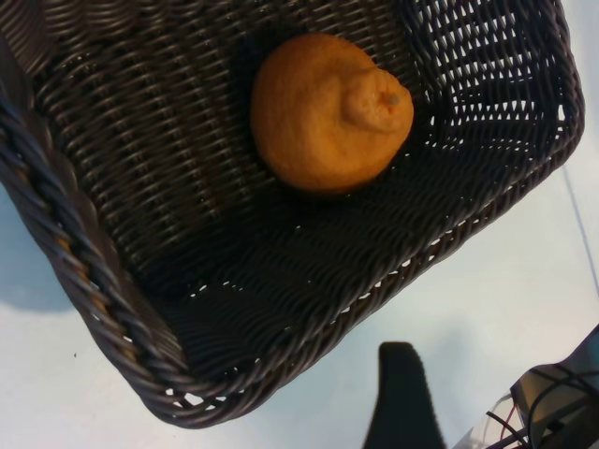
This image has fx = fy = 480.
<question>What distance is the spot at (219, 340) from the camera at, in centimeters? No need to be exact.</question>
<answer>about 24 centimeters</answer>
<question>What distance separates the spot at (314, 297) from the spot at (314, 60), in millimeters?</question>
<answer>about 136 millimeters</answer>
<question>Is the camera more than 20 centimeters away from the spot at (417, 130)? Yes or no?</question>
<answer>yes</answer>
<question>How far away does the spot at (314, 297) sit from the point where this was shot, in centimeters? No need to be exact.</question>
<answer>about 25 centimeters</answer>
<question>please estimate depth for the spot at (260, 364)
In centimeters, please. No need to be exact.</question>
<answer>about 22 centimeters</answer>
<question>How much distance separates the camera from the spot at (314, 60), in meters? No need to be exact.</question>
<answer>about 0.28 meters</answer>
